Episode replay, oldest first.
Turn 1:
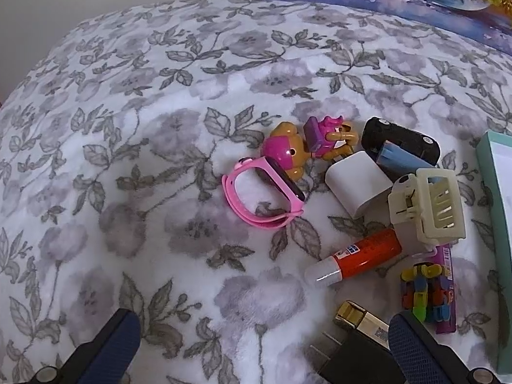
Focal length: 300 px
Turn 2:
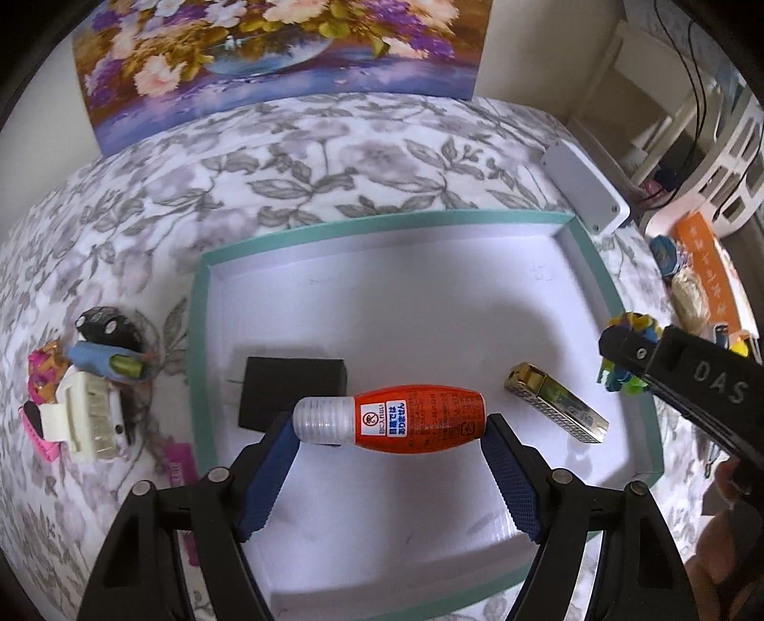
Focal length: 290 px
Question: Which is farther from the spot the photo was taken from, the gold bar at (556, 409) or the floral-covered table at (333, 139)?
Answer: the floral-covered table

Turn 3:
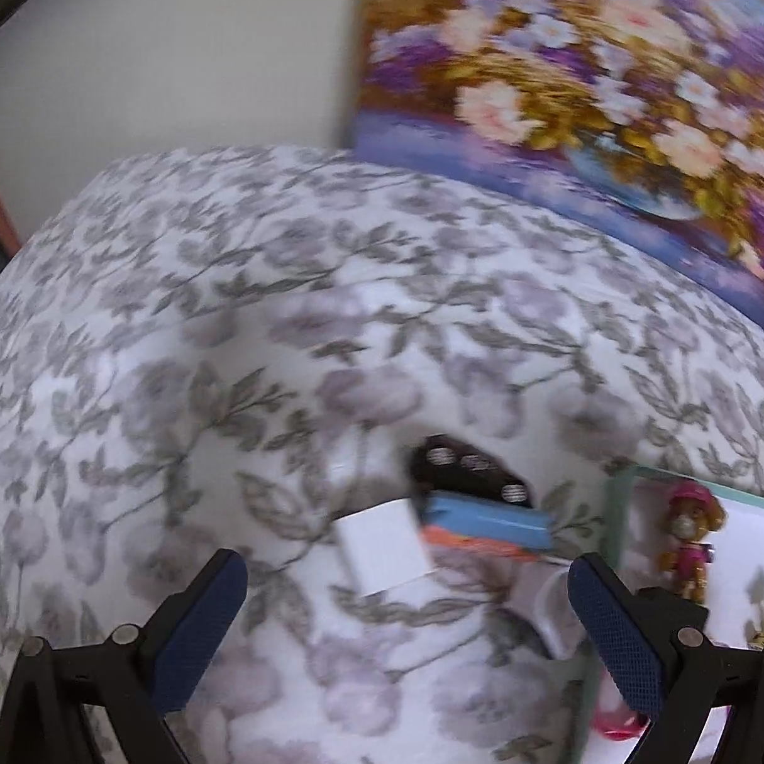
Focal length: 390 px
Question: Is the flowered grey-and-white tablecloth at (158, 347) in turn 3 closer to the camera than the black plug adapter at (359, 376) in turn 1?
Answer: no

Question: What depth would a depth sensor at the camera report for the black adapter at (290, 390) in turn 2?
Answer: 133 mm

